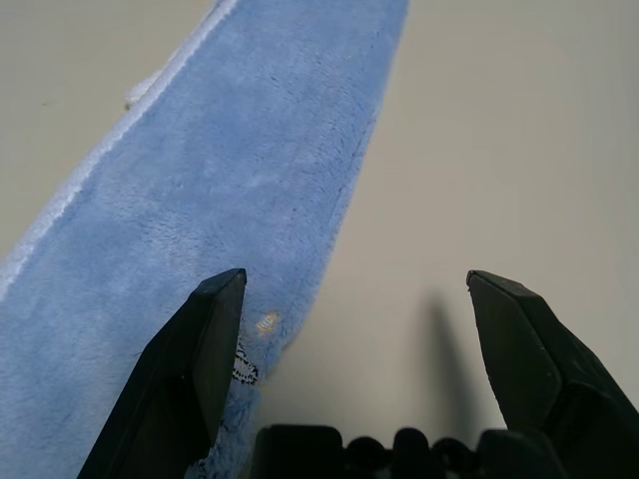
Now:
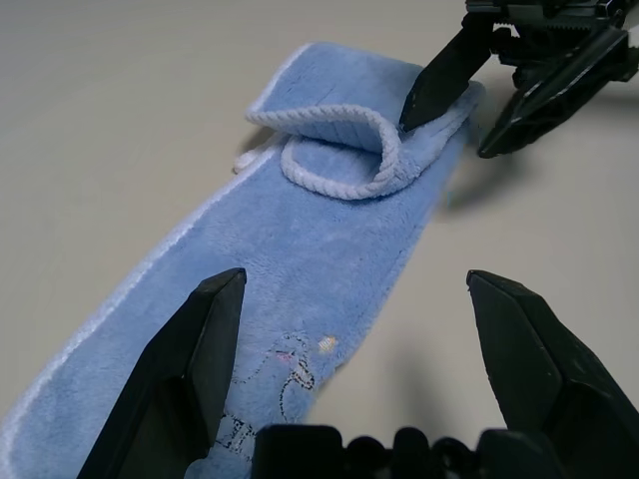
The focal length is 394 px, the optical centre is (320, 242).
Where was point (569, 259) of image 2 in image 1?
[534, 174]
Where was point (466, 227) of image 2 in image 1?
[418, 146]
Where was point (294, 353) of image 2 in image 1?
hidden
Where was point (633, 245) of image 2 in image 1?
[602, 149]
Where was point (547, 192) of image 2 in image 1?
[508, 91]
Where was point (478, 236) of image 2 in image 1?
[432, 156]
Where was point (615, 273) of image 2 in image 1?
[583, 186]
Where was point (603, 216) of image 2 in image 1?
[570, 115]
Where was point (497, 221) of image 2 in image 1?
[453, 134]
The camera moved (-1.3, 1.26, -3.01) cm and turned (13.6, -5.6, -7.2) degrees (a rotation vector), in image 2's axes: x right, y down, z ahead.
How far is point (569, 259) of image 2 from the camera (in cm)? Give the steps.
Match in image 1: (534, 174)
Lens distortion: small
Without the rotation = (534, 174) rotated by (-13.6, 5.6, 7.2) degrees = (587, 298)
Disparity in y = 298 - 259 = 39 px
Pixels from centre = 298 - 242 = 56 px
Depth = (focal length * move down - pixels from centre * move ahead) / disparity = (394 * 1.26 - 56 * (-3.01)) / 39 = (496.44 - (-168.56)) / 39 = 665 / 39 = 17.1 cm
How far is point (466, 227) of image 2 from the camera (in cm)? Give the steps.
Match in image 1: (418, 146)
Lens distortion: small
Without the rotation = (418, 146) rotated by (-13.6, 5.6, 7.2) degrees = (463, 255)
Disparity in y = 255 - 227 = 28 px
Pixels from centre = 255 - 242 = 13 px
Depth = (focal length * move down - pixels from centre * move ahead) / disparity = (394 * 1.26 - 13 * (-3.01)) / 28 = (496.44 - (-39.13)) / 28 = 535.57 / 28 = 19.1 cm
